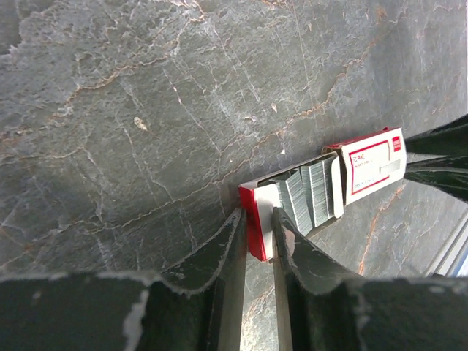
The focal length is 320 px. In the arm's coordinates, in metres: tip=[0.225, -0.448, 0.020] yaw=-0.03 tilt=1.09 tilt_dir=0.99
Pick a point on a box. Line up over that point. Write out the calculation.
Box: pixel (372, 153)
Where the gripper would land: (245, 214)
Offset right in the image ≈ 0.088 m
Offset up in the image ≈ 0.032 m
Image right, in the arm's axes = (cos(yaw), sin(yaw)) = (cos(-0.03), sin(-0.03)) = (1.000, -0.030)
Image up, in the arm's axes = (-sin(yaw), cos(yaw)) = (0.030, 1.000)
Move = offset right * image right + offset up * image up = 0.088 * (1.000, -0.030) + 0.032 * (0.030, 1.000) = (0.089, 0.029) m
Target = tip + move = (0.225, -0.448) + (0.089, 0.029) = (0.314, -0.419) m
Distance to move = sqrt(0.089^2 + 0.029^2) = 0.094 m
Lined up before the move (within 0.02 m)? 0.094 >= 0.02, so no
